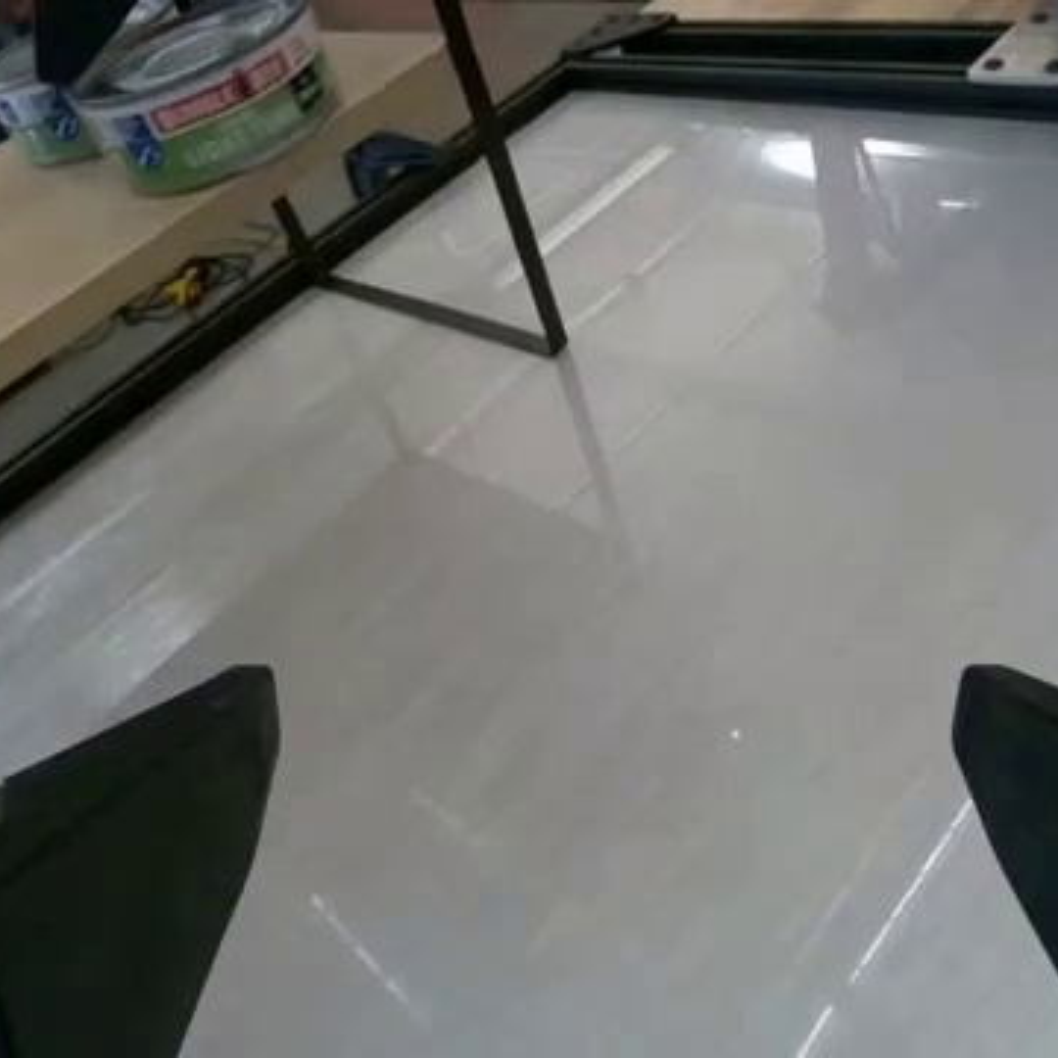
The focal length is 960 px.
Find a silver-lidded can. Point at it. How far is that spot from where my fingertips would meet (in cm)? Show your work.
Where the fingertips would meet: at (623, 706), depth ≈ 11.0 cm
Silver-lidded can: at (210, 89), depth ≈ 30.3 cm
Ahead = object depth − fingertip depth = 30.3 − 11.0 = 19.3 cm
Right of the fingertips ≈ -11.4 cm
Down from the fingertips ≈ -16.3 cm
Distance = √(ahead² + right² + down²) = √(19.3² + (-11.4)² + (-16.3)²) = 27.7 cm
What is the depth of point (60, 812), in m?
0.07
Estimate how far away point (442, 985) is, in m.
0.26
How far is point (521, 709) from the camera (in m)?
0.32
